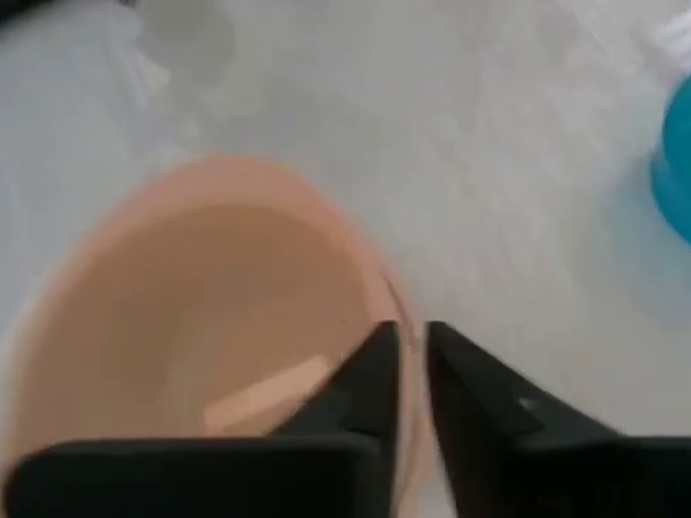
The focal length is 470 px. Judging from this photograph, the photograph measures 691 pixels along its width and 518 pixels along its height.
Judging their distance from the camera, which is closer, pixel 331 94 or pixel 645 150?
pixel 645 150

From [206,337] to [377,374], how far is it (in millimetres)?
190

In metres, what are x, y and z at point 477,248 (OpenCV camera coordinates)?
(0.074, -0.006, 0.259)

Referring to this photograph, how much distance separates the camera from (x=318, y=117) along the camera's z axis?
316 mm

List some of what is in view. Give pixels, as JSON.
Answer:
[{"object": "salmon bowl", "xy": [192, 317]}]

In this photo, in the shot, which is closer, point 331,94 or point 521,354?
point 521,354

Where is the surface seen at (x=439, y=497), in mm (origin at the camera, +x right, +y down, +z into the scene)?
(44, 112, 215)

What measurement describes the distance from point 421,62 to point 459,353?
0.911 feet

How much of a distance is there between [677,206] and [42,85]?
456 millimetres

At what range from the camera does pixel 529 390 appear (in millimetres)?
70

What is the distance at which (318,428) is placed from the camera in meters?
0.061

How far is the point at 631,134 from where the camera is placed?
0.265 meters

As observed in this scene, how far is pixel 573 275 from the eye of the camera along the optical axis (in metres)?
0.241

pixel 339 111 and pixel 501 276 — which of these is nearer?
pixel 501 276

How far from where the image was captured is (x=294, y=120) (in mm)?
320

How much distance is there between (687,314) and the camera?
0.221 metres

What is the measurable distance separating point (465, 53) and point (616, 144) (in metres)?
0.116

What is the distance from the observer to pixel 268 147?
1.039 ft
